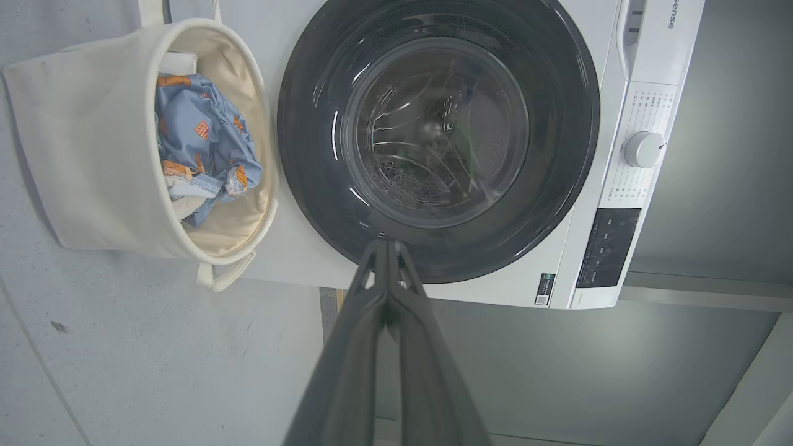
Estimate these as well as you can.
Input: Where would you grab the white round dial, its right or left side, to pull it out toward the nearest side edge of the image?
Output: right
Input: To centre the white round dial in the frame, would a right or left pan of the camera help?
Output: right
